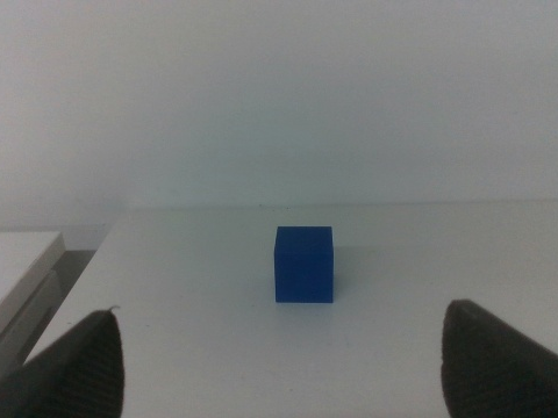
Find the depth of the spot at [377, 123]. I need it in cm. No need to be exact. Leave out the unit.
59
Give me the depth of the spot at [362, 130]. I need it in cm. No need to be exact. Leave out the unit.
59
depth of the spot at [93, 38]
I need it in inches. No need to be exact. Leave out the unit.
22
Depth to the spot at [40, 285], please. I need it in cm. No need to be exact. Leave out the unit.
53
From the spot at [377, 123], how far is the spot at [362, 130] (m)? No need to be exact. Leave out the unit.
0.02
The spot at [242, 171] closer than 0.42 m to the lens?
No.
